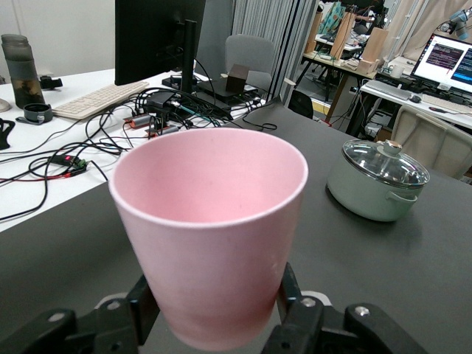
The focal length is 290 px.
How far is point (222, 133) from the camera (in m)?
0.13
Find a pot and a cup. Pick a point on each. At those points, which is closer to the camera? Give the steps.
Pot: pixel (374, 180), depth ≈ 71.0 cm
Cup: pixel (207, 198), depth ≈ 14.5 cm
Compare the depths: 14.5 < 71.0
Answer: cup
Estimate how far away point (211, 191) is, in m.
0.14
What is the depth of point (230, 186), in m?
0.14
